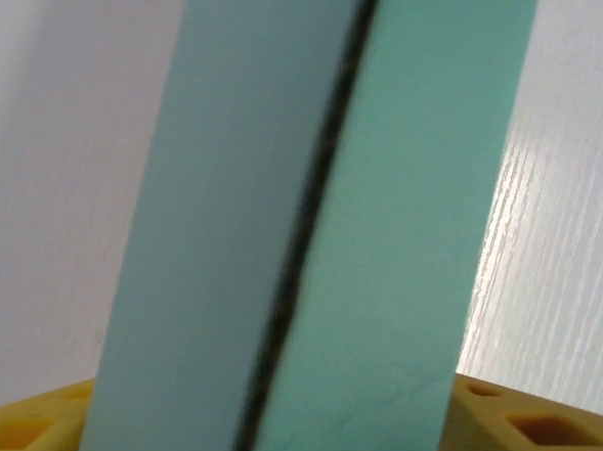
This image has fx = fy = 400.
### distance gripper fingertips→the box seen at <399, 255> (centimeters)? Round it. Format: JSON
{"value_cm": 5}

